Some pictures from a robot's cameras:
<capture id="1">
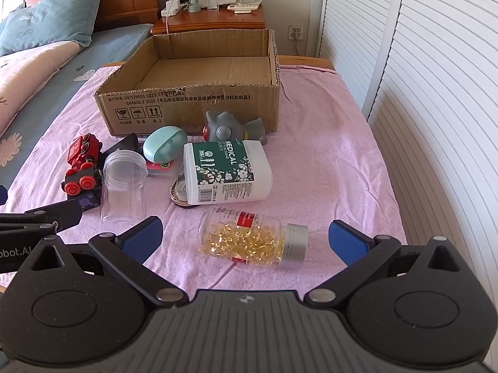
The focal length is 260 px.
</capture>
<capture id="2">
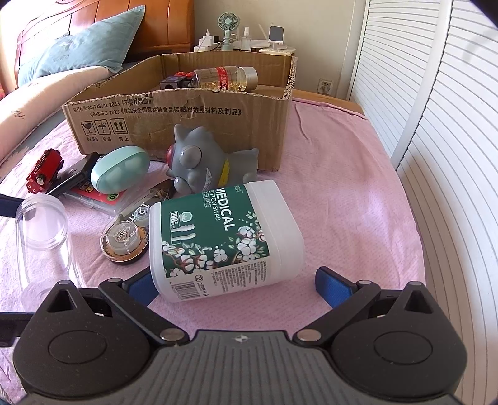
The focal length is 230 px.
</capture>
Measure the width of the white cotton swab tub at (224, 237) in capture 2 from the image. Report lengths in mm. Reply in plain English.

Approximately 82 mm.

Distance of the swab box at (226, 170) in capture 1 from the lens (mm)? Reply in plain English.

That's 244 mm.

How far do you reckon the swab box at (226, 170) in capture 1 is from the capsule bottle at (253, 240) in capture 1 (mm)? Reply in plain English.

roughly 72 mm

